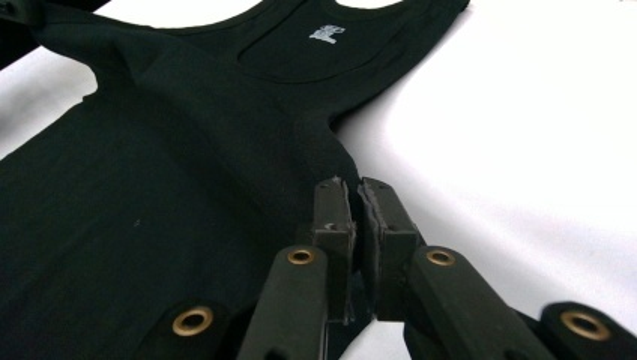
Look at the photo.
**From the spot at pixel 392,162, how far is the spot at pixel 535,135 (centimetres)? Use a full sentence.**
The vector from the spot at pixel 392,162 to the spot at pixel 535,135 has a length of 8.3 centimeters.

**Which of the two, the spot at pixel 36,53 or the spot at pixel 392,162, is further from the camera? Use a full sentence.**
Comparing how far the spot at pixel 36,53 and the spot at pixel 392,162 are from the camera, the farther is the spot at pixel 36,53.

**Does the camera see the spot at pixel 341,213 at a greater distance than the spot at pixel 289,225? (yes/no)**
No

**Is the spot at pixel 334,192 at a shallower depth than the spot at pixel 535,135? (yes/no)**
Yes

